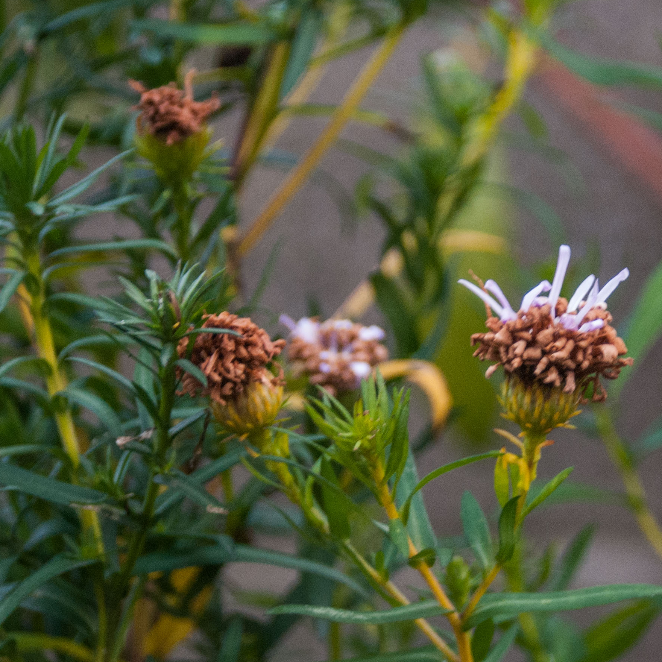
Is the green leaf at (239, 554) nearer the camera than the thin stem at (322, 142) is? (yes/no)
Yes.
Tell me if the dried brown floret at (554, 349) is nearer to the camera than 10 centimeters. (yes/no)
No.
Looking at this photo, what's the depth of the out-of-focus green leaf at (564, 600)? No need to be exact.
From where the picture was taken, the out-of-focus green leaf at (564, 600) is about 16 centimeters away.
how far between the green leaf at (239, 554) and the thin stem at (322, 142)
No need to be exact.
Going straight from the green leaf at (239, 554) to the thin stem at (322, 142) covers 10 centimeters.
